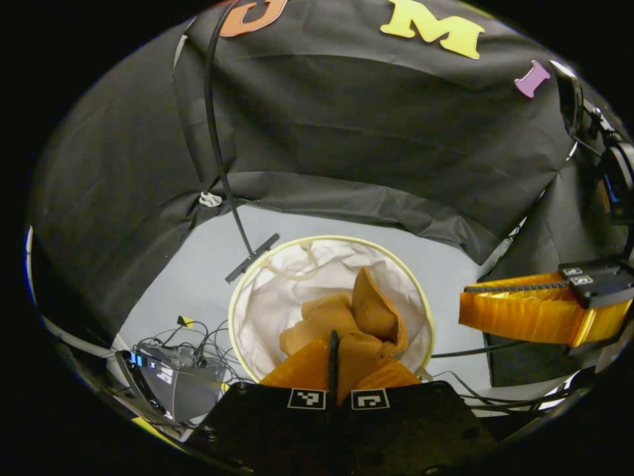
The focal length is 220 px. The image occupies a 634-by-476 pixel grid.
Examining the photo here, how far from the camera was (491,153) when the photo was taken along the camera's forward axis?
0.532m

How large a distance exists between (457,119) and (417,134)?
0.544ft

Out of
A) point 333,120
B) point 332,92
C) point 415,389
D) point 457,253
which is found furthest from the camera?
point 457,253

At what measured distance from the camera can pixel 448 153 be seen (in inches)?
24.32

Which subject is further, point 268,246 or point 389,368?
point 268,246

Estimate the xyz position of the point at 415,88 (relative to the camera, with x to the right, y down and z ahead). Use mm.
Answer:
(276, -532, 443)

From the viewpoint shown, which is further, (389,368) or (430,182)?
(430,182)

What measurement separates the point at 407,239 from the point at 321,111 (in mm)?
753

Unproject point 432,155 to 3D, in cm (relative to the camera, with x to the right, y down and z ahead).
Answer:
(41.5, -35.4, 65.4)

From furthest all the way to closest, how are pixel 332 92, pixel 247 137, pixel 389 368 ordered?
pixel 247 137
pixel 332 92
pixel 389 368

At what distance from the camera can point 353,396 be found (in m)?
0.062

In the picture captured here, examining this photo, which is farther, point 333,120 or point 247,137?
point 247,137

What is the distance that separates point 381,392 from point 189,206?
1147 millimetres

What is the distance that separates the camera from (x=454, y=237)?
2.923 ft

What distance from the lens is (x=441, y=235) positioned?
0.908 metres

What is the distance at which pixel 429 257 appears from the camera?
920mm

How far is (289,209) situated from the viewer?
103.2 centimetres

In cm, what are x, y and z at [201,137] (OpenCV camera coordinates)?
(-52.0, -48.9, 72.6)

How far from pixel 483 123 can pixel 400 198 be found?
53.0cm

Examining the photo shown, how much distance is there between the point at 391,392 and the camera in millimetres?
61

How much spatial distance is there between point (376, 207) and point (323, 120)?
48.7 centimetres

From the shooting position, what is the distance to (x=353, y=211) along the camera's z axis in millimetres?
946

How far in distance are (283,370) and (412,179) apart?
87.2 centimetres
